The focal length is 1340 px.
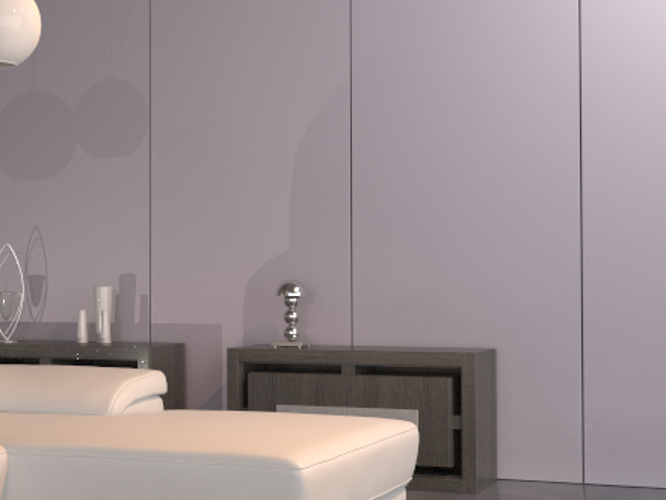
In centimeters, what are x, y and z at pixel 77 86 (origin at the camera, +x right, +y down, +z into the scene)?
(-123, -79, 640)

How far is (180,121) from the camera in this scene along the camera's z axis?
6.21 m

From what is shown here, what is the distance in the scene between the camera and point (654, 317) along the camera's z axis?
548cm

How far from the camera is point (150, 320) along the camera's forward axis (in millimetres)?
6260

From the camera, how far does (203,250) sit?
6.16 meters

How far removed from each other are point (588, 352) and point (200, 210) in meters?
1.87

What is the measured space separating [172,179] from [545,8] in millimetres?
1859

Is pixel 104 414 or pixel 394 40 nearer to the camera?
pixel 104 414

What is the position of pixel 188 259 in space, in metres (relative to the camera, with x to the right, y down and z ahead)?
(-0.67, 0.04, 6.19)

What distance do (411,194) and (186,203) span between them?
1083 mm

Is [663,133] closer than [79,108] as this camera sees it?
Yes

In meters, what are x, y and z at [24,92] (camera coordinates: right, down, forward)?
(-1.52, -0.77, 6.50)

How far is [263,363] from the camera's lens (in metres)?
5.62

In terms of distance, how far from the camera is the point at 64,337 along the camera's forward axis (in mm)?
6403

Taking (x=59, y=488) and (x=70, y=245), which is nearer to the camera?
(x=59, y=488)

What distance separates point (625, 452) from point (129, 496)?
2.61 m

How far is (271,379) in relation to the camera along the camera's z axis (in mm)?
5577

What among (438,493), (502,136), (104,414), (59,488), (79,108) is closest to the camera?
(59,488)

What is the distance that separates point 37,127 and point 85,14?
1.97 feet

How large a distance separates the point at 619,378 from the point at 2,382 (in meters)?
2.51

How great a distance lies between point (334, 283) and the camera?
234 inches

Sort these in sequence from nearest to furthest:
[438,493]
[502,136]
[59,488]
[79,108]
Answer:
[59,488] < [438,493] < [502,136] < [79,108]

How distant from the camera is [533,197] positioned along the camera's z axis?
5.65 meters
